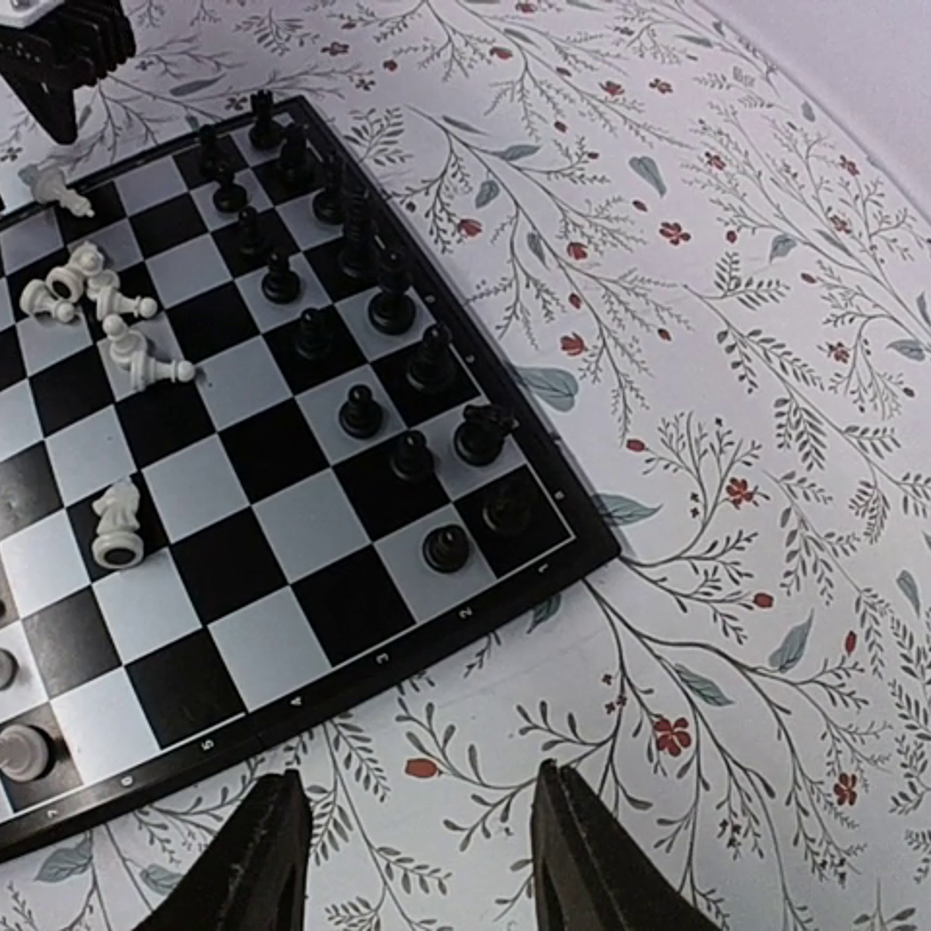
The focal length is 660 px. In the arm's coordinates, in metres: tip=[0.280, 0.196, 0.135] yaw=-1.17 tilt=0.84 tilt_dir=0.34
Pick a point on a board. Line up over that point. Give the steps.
Board: pixel (282, 600)
Spot straight below the gripper: (392, 759)
Gap right in the picture ≈ -0.037 m
Gap up in the picture ≈ 0.054 m
Picture right, in the arm's axes = (cos(yaw), sin(yaw)) = (cos(-1.17), sin(-1.17)) = (0.390, -0.921)
Picture up, in the arm's axes = (-sin(yaw), cos(yaw)) = (0.921, 0.390)
Move = gap right * picture right + gap up * picture up = -0.037 * (0.390, -0.921) + 0.054 * (0.921, 0.390) = (0.035, 0.055) m
Target = tip + move = (0.280, 0.196) + (0.035, 0.055) = (0.315, 0.251) m
Length of the move = sqrt(0.035^2 + 0.055^2) = 0.065 m
Lined up before the move (within 0.02 m)? 0.065 >= 0.02, so no
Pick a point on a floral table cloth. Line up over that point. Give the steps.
Floral table cloth: pixel (769, 363)
Spot straight below the gripper: (392, 759)
Gap right in the picture ≈ 0.182 m
Gap up in the picture ≈ 0.162 m
Picture right, in the arm's axes = (cos(yaw), sin(yaw)) = (cos(-1.17), sin(-1.17)) = (0.390, -0.921)
Picture up, in the arm's axes = (-sin(yaw), cos(yaw)) = (0.921, 0.390)
Move = gap right * picture right + gap up * picture up = 0.182 * (0.390, -0.921) + 0.162 * (0.921, 0.390) = (0.220, -0.104) m
Target = tip + move = (0.280, 0.196) + (0.220, -0.104) = (0.500, 0.092) m
Length of the move = sqrt(0.220^2 + (-0.104)^2) = 0.243 m
Lined up before the move (within 0.02 m)? 0.243 >= 0.02, so no
